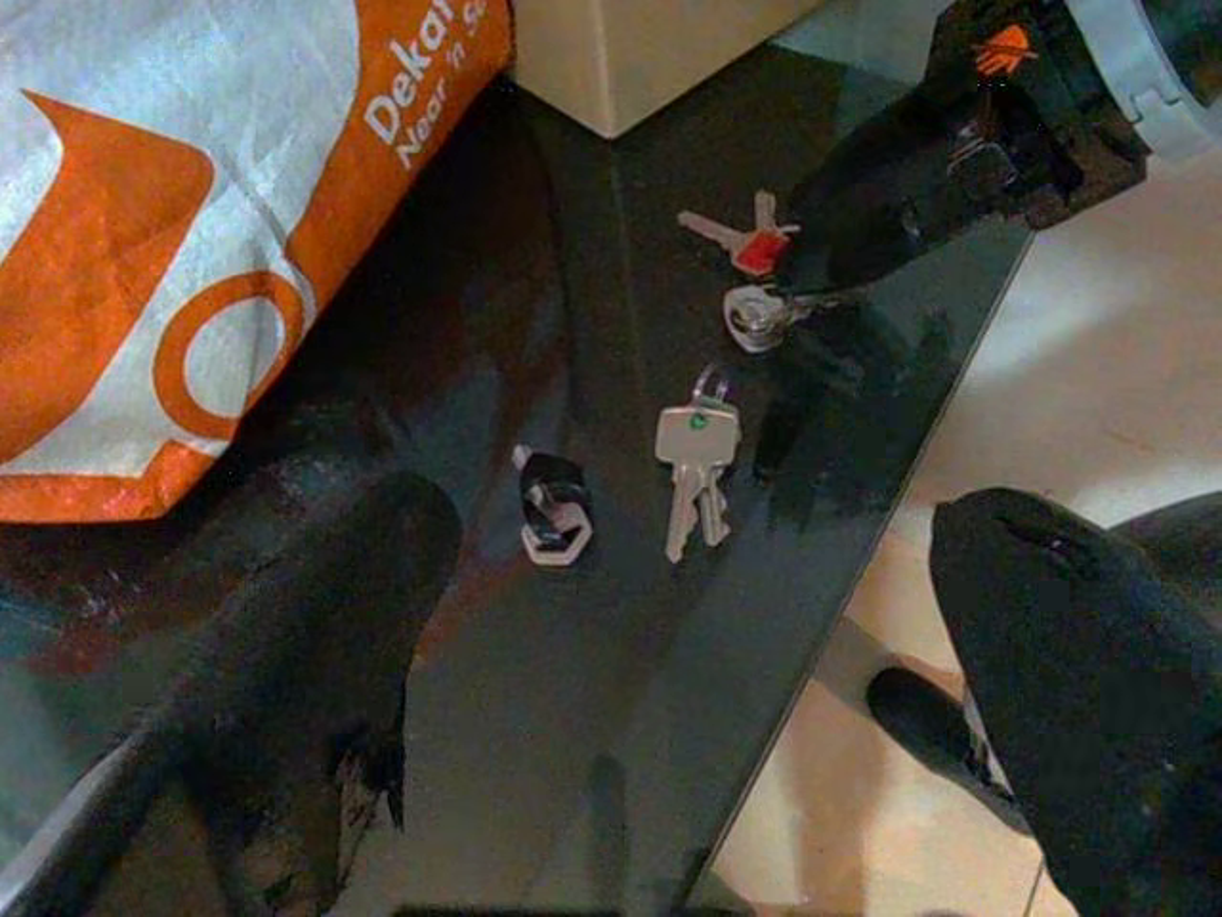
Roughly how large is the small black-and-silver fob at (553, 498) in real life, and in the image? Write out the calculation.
Actual span ≈ 3.9 cm
Endpoints: (548, 454), (562, 565)
Apparent span = √((562 - 548)² + (565 - 454)²) = 112 px
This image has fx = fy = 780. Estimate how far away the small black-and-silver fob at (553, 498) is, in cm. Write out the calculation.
Depth = focal length × actual span / apparent span = 780 × 3.9 / 112 = 27.2 cm
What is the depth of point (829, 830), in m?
0.782
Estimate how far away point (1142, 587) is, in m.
0.071
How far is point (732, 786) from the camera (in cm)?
22.2
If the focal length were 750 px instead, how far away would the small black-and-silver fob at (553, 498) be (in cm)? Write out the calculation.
Depth = focal length × actual span / apparent span = 750 × 3.9 / 112 = 26.1 cm
